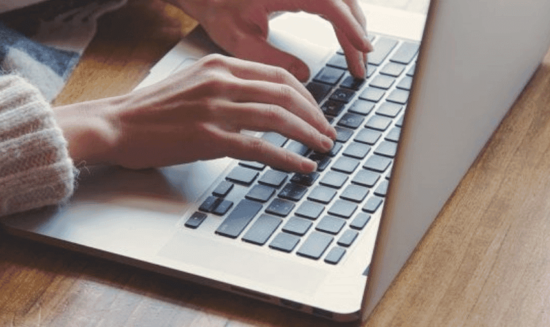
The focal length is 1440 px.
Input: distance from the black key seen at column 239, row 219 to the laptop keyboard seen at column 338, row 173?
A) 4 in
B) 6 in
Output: A
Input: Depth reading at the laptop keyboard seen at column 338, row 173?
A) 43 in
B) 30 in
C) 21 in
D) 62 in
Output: A
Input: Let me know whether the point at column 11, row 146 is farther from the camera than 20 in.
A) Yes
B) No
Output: A
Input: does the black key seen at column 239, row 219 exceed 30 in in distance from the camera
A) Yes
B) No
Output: A
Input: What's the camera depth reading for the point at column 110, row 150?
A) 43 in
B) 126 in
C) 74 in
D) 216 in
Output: A
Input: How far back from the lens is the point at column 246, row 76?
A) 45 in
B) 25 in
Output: A
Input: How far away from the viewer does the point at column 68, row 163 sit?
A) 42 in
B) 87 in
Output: A
